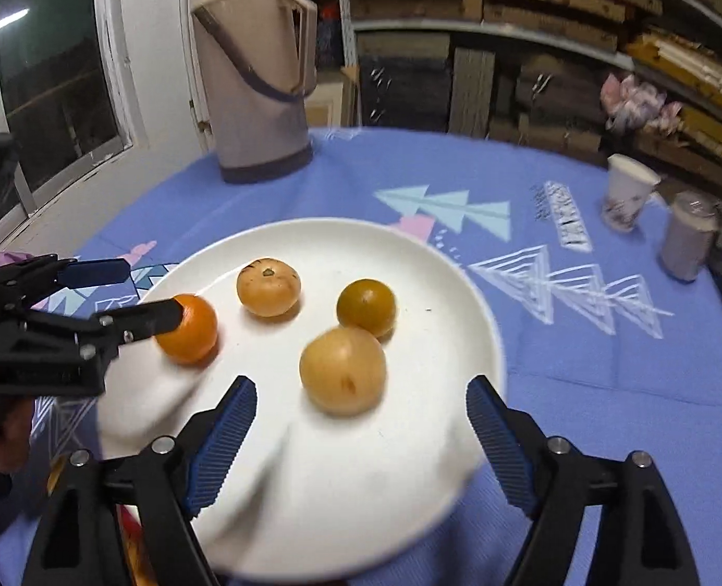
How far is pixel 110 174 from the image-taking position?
0.955 meters

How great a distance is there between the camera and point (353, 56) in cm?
111.0

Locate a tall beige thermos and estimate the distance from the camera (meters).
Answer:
(256, 70), 0.334 meters

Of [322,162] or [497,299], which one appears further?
[322,162]

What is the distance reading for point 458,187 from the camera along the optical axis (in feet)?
1.255

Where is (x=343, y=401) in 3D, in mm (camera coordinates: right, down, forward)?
(-9, 54, 155)

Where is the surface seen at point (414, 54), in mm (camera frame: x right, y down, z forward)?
(217, -967, 1021)

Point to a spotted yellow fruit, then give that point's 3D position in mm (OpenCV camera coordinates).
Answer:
(268, 287), at (-61, -4, 207)

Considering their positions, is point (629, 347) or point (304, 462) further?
point (629, 347)

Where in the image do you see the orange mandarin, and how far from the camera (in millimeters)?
(190, 327), 182 millimeters

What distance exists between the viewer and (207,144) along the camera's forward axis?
1.360 m

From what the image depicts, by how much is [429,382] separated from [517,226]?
0.222 m

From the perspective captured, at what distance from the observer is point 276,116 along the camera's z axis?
39.3 cm

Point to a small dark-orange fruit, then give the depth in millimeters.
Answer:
(367,307), 189 millimeters

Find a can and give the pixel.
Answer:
[689, 241]

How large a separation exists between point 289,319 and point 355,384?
9.1cm

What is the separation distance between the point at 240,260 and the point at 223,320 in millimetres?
58

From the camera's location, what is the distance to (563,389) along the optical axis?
175 millimetres

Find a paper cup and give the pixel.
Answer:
(626, 192)

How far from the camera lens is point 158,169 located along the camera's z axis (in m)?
1.166

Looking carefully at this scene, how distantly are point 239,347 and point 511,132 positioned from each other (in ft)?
4.280

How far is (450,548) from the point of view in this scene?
11.7 centimetres

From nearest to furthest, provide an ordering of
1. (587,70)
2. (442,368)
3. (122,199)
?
1. (442,368)
2. (587,70)
3. (122,199)
